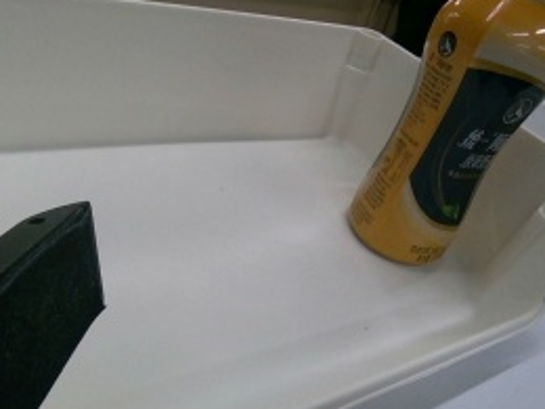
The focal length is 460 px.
How much distance lies between pixel (187, 326) and pixel (191, 403), point to point? I need it in cm. Format: JSON
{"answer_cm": 3.4}

What is the distance between the camera and pixel (70, 13)? I need it in cm. Format: JSON
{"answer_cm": 22.6}

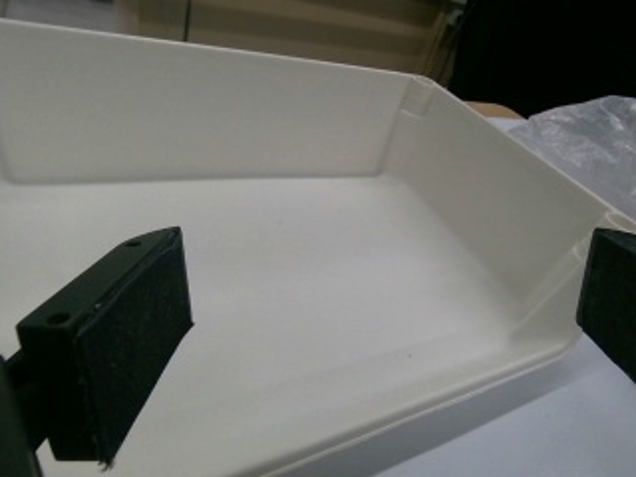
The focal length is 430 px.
How much distance lies between pixel (485, 336) and pixel (344, 44), point to point? I need it in cm. Format: JSON
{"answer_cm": 164.3}

What is the distance between the camera and pixel (72, 64)? I need it in cm. Format: JSON
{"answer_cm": 22.2}

